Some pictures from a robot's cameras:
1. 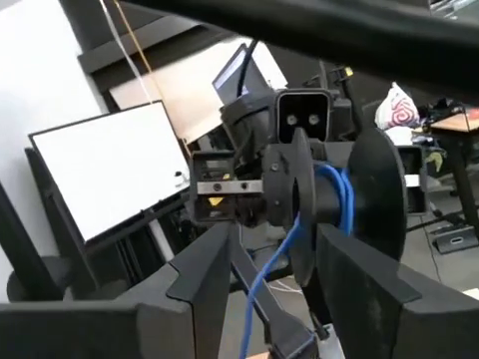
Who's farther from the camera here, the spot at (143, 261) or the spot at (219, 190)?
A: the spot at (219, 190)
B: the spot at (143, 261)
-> B: the spot at (143, 261)
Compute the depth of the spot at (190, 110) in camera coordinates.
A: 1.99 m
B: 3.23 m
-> B: 3.23 m
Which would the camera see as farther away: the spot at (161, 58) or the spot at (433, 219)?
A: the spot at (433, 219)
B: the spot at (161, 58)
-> B: the spot at (161, 58)
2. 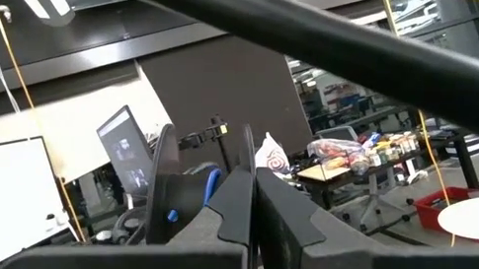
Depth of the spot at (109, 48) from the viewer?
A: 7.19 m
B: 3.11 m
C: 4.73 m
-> B: 3.11 m
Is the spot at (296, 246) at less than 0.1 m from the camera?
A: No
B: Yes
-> B: Yes
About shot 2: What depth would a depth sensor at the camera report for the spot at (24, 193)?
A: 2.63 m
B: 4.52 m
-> A: 2.63 m
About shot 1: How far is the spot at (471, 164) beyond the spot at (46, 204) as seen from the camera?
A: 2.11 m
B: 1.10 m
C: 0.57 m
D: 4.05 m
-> C: 0.57 m
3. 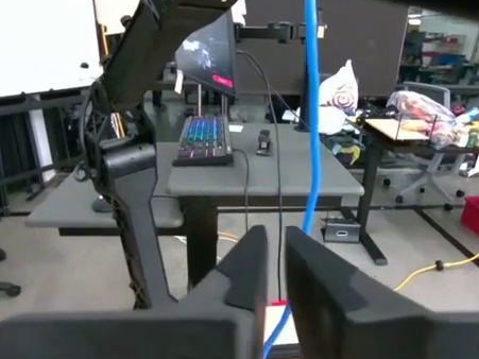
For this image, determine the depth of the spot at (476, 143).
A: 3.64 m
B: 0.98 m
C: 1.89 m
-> C: 1.89 m
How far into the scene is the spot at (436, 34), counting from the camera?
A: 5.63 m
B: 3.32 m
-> B: 3.32 m
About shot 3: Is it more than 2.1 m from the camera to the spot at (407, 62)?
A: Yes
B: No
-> A: Yes
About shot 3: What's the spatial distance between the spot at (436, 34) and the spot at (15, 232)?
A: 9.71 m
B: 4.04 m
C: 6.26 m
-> B: 4.04 m
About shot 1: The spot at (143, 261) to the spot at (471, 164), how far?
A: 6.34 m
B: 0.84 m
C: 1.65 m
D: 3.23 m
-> D: 3.23 m
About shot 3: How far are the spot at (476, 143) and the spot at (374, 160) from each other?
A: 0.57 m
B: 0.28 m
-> A: 0.57 m
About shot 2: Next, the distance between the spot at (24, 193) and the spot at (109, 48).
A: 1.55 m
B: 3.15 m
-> A: 1.55 m
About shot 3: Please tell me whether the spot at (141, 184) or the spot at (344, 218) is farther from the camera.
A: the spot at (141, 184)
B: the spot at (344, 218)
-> B: the spot at (344, 218)
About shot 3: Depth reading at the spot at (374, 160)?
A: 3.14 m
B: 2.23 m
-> B: 2.23 m
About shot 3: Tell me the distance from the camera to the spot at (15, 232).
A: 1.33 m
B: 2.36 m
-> B: 2.36 m
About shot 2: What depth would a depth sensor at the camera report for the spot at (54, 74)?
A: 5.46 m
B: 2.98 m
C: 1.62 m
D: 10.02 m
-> B: 2.98 m
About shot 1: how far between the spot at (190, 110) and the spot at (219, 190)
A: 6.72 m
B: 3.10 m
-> B: 3.10 m
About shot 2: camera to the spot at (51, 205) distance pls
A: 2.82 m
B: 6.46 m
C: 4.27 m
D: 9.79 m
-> A: 2.82 m
